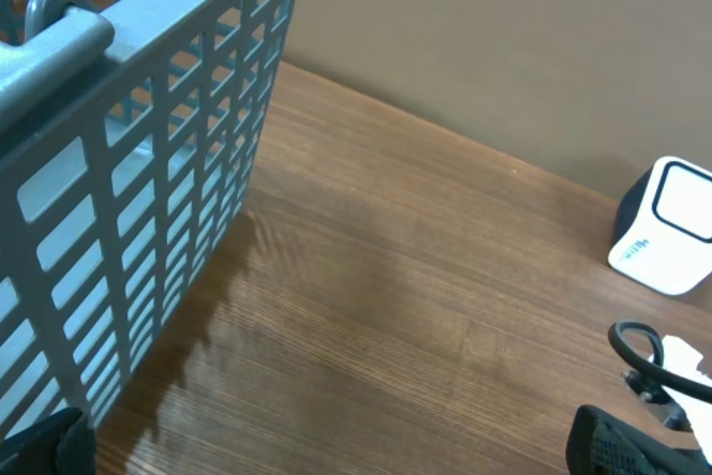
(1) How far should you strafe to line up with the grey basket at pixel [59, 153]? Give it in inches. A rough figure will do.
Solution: Approximately 3 inches to the left.
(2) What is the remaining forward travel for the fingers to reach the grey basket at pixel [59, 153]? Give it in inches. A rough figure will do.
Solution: 2 inches ahead.
